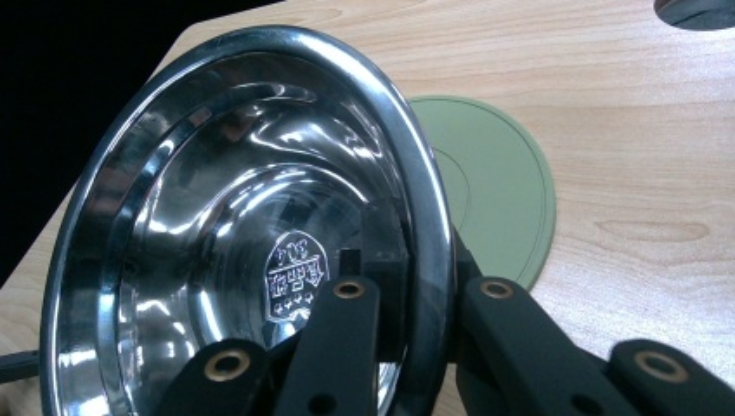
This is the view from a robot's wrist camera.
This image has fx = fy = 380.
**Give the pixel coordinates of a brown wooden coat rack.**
Not visible.

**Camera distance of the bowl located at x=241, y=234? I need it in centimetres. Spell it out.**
Seventeen centimetres.

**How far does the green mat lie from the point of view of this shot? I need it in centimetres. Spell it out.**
Nineteen centimetres.

